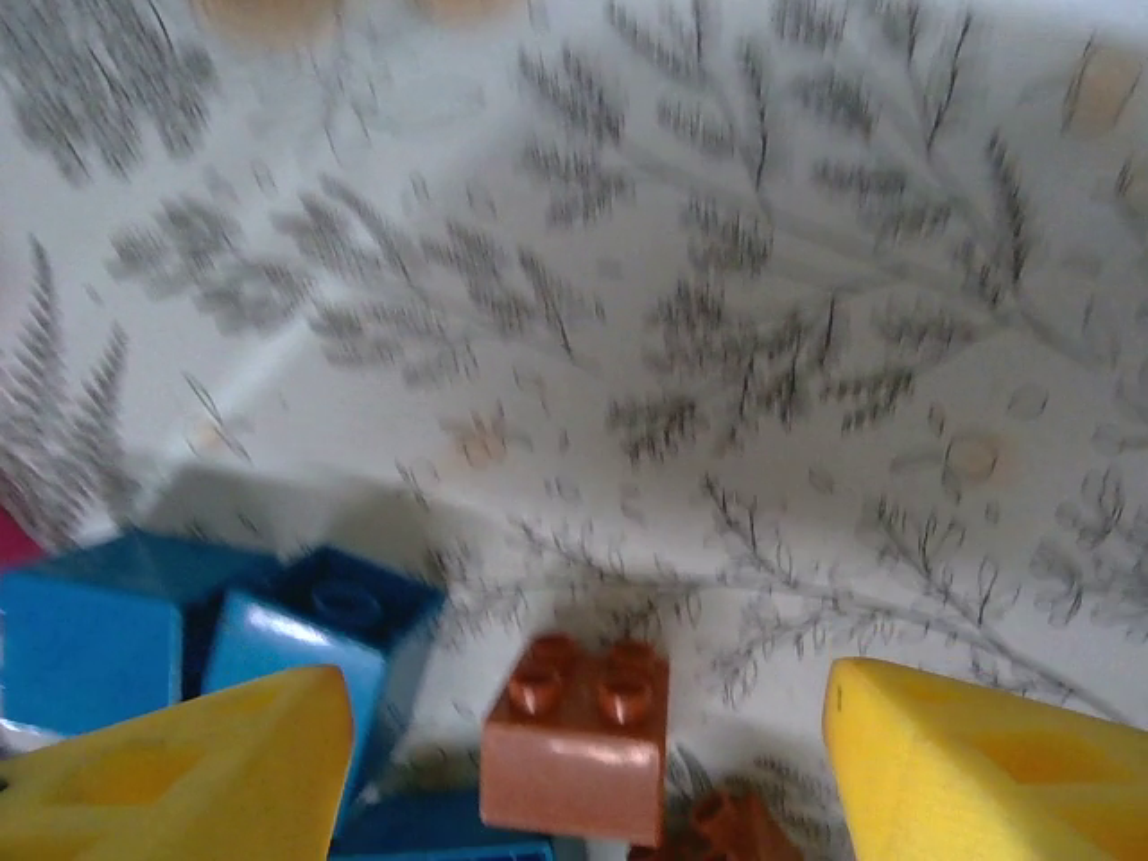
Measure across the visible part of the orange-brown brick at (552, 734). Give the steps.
True span ≈ 3.1 cm
Edges: (485, 728), (663, 745)
Span in the image = √((663 - 485)² + (745 - 728)²) = 179 px
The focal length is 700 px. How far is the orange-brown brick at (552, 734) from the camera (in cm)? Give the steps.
Depth = focal length × true span / span in the image = 700 × 3.1 / 179 = 12.1 cm
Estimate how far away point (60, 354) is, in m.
0.159
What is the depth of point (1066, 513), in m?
0.131
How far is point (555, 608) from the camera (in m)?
0.148
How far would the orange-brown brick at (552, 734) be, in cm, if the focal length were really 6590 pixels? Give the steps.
Depth = focal length × true span / span in the image = 6590 × 3.1 / 179 = 114.1 cm
